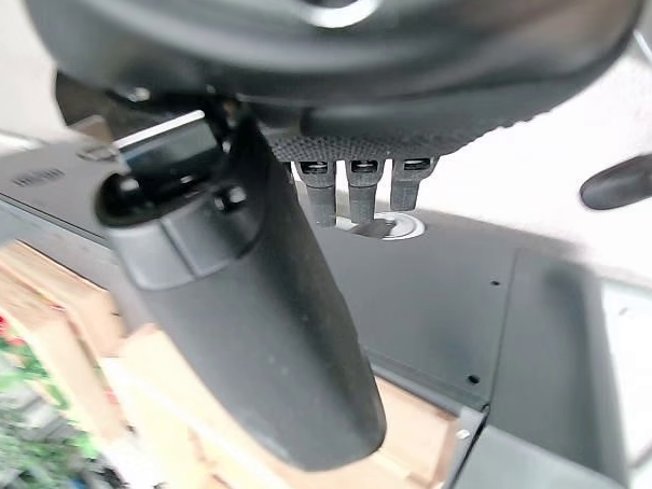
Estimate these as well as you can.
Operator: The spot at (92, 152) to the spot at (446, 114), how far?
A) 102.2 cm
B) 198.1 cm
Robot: A
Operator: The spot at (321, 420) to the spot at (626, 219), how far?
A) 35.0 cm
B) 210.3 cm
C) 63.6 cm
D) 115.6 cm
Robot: C
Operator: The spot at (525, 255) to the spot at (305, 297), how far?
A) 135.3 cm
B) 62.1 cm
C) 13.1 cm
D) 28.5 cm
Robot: B
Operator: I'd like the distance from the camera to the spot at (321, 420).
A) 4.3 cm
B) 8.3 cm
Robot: B
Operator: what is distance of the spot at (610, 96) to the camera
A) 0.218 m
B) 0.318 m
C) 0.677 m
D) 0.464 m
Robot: D
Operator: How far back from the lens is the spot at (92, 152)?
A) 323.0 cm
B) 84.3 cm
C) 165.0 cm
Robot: B
